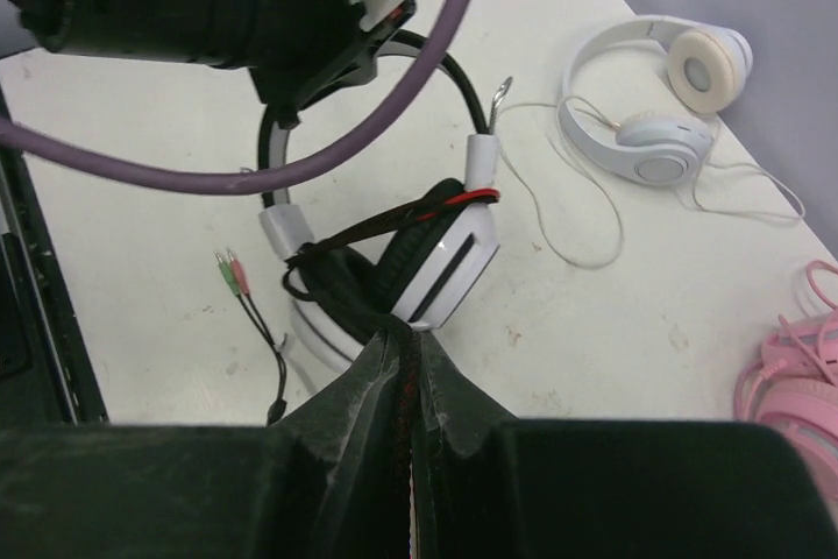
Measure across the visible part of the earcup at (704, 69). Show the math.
Real size: about 8.2 cm
Edges: (666, 63), (746, 76)
Size in pixels = sqrt((746 - 666)^2 + (76 - 63)^2) = 81 px
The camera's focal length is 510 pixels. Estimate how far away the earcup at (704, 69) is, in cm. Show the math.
Distance from the camera = focal length * real size / size in pixels = 510 * 8.2 / 81 = 51.6 cm
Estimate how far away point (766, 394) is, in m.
0.429
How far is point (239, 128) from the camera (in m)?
0.533
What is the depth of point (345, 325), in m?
0.292
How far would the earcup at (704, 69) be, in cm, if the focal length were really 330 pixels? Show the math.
Distance from the camera = focal length * real size / size in pixels = 330 * 8.2 / 81 = 33.4 cm
